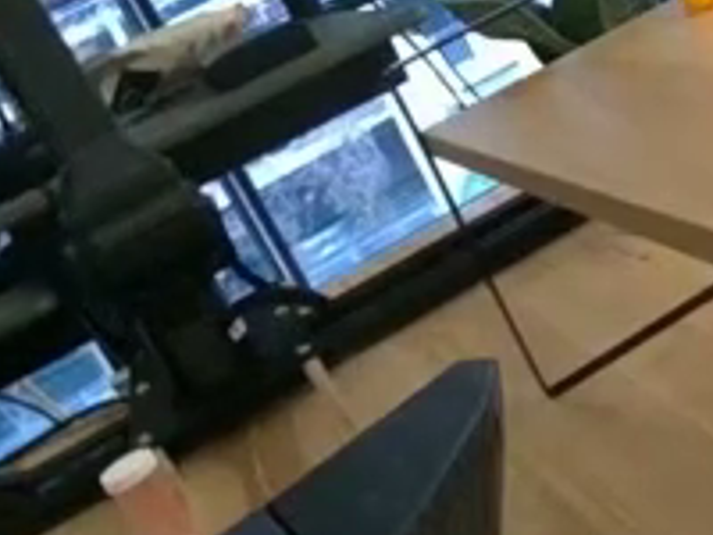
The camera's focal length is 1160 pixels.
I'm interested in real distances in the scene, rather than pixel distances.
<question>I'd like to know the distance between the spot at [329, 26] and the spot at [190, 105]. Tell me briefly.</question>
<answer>Somewhere around 0.157 m.</answer>
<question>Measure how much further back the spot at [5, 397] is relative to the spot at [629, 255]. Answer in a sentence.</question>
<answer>That's about 0.423 m.</answer>
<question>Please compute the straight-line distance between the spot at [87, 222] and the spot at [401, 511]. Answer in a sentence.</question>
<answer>That's roughly 0.664 m.</answer>
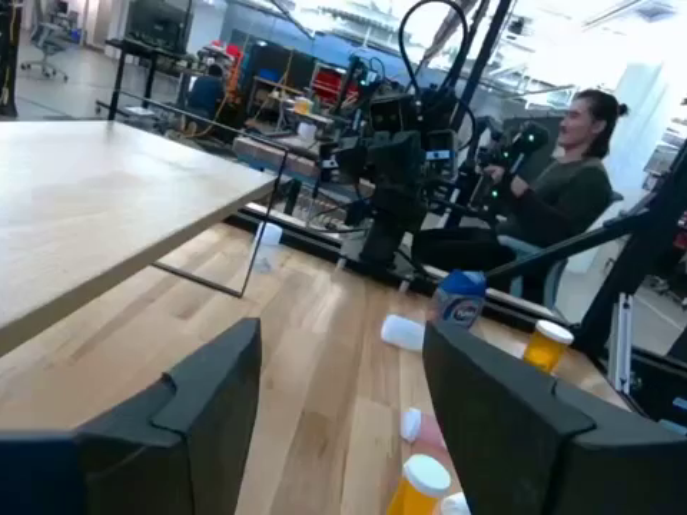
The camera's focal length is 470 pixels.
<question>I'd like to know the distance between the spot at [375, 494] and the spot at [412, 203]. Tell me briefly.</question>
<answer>Somewhere around 0.450 m.</answer>
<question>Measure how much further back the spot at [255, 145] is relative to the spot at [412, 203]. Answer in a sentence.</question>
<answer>That's about 1.162 m.</answer>
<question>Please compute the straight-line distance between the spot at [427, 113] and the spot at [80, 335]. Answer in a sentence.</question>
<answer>That's roughly 0.467 m.</answer>
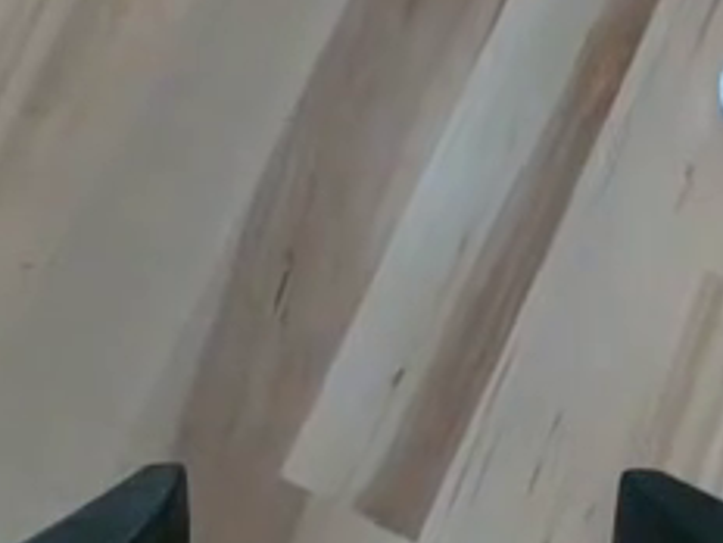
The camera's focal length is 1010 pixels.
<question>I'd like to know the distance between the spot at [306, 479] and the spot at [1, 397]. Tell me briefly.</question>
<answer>Somewhere around 0.089 m.</answer>
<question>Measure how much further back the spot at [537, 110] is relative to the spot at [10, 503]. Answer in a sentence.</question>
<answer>That's about 0.044 m.</answer>
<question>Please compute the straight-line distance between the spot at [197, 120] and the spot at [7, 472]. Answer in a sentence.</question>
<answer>That's roughly 0.115 m.</answer>
